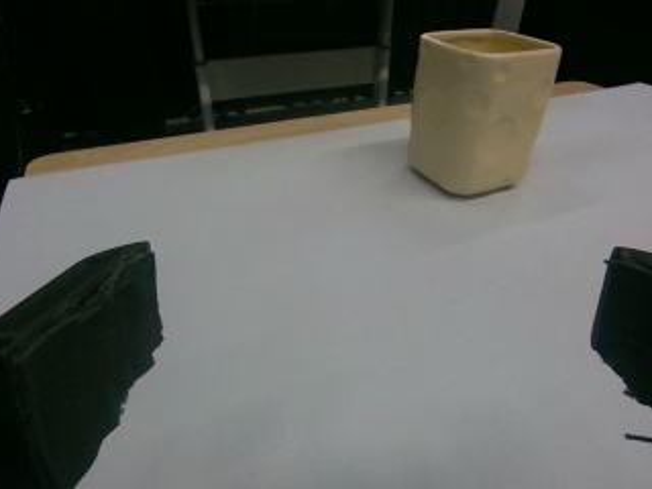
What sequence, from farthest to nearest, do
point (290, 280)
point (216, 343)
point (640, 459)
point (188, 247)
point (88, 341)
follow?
point (188, 247), point (290, 280), point (216, 343), point (640, 459), point (88, 341)

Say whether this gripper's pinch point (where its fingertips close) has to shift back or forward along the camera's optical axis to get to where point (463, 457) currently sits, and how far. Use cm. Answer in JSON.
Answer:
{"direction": "forward", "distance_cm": 6.8}

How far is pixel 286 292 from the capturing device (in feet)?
0.863

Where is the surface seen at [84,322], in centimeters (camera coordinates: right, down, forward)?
(-3.6, 1.2, 6.7)

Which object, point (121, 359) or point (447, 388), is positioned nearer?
point (121, 359)

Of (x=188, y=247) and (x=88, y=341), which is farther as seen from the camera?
(x=188, y=247)

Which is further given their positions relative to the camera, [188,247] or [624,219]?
[624,219]

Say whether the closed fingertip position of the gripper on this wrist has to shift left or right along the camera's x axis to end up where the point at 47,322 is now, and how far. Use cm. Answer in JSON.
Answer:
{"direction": "left", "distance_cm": 5.1}

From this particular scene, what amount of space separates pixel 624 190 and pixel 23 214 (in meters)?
0.481

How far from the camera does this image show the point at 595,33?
112.2 centimetres

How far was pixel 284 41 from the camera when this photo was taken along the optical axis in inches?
66.82

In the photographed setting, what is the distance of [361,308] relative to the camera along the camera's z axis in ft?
0.829

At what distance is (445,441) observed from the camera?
0.187 m

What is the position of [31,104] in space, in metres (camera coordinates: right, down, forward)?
(-1.024, -0.485, 1.547)

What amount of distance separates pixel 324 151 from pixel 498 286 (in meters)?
0.224

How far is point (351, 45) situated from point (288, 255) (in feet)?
5.562

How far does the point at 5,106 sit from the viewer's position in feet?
3.920

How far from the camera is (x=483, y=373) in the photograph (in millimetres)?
216

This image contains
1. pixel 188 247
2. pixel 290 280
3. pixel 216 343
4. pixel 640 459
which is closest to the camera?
pixel 640 459

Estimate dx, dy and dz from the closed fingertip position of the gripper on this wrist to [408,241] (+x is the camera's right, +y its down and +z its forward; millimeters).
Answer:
(46, -10, 194)

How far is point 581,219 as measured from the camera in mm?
334

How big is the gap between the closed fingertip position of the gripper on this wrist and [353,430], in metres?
0.107

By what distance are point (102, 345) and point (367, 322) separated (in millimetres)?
184

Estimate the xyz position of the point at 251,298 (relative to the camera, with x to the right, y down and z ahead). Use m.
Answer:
(-0.043, 0.031, 0.258)

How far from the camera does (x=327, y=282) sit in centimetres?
27.1

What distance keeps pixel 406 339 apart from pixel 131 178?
27.5 cm

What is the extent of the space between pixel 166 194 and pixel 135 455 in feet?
0.723
